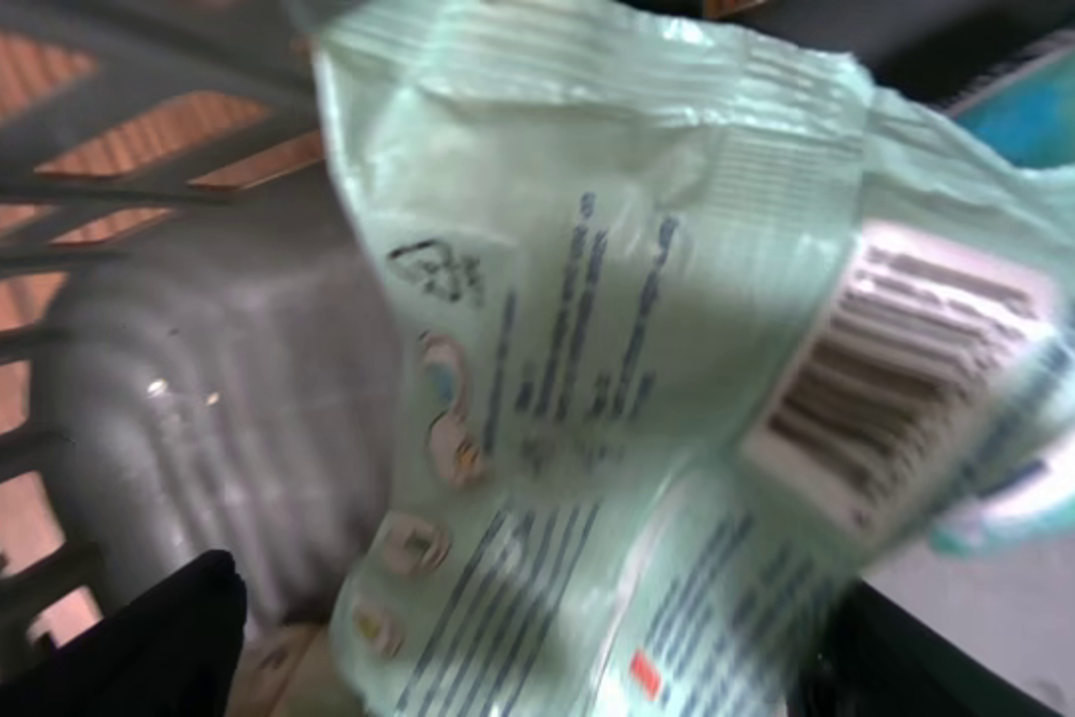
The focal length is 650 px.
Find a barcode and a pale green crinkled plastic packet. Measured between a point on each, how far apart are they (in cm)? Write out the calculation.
Barcode: at (932, 321), depth ~ 5.4 cm
Pale green crinkled plastic packet: at (751, 301), depth ~ 5.9 cm
Offset across the image ~ 1.4 cm
Depth offset = 5.9 - 5.4 = 0.5 cm
Total distance = sqrt(offset across the image**2 + depth offset**2) = sqrt(1.4**2 + 0.5**2) = 1.5 cm
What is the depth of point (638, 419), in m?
0.07
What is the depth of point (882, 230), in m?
0.05
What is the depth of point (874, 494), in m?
0.06
